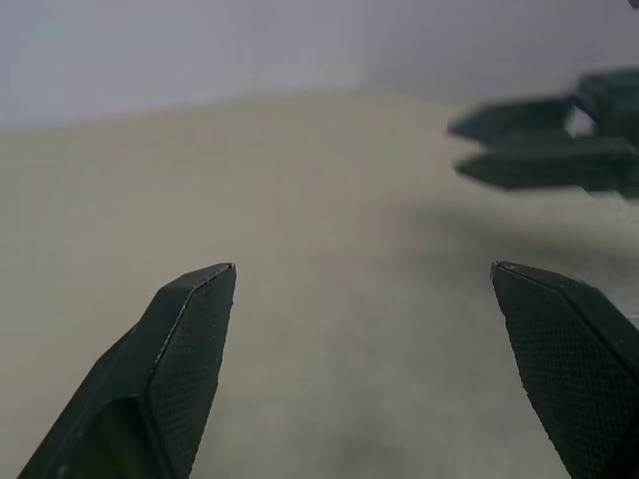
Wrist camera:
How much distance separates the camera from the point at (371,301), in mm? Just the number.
214

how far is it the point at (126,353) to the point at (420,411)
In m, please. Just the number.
0.129

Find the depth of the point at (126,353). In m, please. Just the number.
0.063

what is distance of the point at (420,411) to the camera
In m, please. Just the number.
0.158

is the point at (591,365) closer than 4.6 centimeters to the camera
No

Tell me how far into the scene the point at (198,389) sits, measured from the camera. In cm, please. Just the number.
7.5

